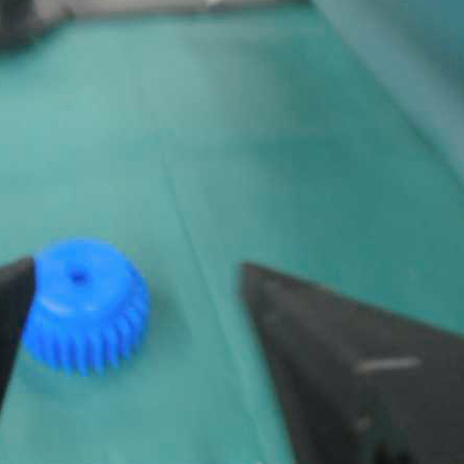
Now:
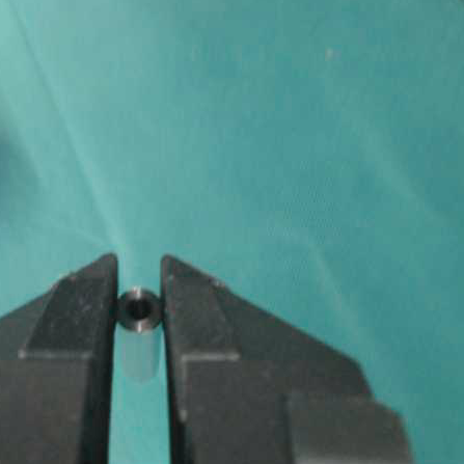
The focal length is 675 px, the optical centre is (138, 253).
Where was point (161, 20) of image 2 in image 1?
[283, 230]
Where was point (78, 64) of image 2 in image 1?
[222, 254]
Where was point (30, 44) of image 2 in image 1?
[188, 236]
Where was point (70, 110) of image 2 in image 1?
[214, 284]
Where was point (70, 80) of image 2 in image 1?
[215, 264]
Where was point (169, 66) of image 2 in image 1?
[288, 262]
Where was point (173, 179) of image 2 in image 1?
hidden
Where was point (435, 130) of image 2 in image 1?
out of view
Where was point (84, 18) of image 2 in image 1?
[228, 223]
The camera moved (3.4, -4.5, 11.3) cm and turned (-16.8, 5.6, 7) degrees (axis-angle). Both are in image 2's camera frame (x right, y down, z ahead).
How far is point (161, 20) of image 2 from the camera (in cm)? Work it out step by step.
Same point in image 1: (283, 230)
Lens distortion: small
Without the rotation = (283, 230) rotated by (16.8, -5.6, -7) degrees = (205, 12)
Parallax in x = 205 - 161 = 44 px
Pixels from centre = 205 - 138 = 67 px
Depth = (focal length · move right - pixels from centre · move ahead) / parallax = (675 · 3.4 - 67 · 11.3) / 44 = (2295 - 757.1) / 44 = 1537.9 / 44 = 35.0 cm
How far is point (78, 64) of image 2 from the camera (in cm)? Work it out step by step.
Same point in image 1: (222, 254)
Lens distortion: small
Without the rotation = (222, 254) rotated by (16.8, -5.6, -7) degrees = (145, 45)
Parallax in x = 145 - 78 = 67 px
Pixels from centre = 145 - 138 = 7 px
Depth = (focal length · move right - pixels from centre · move ahead) / parallax = (675 · 3.4 - 7 · 11.3) / 67 = (2295 - 79.1) / 67 = 2215.9 / 67 = 33.1 cm
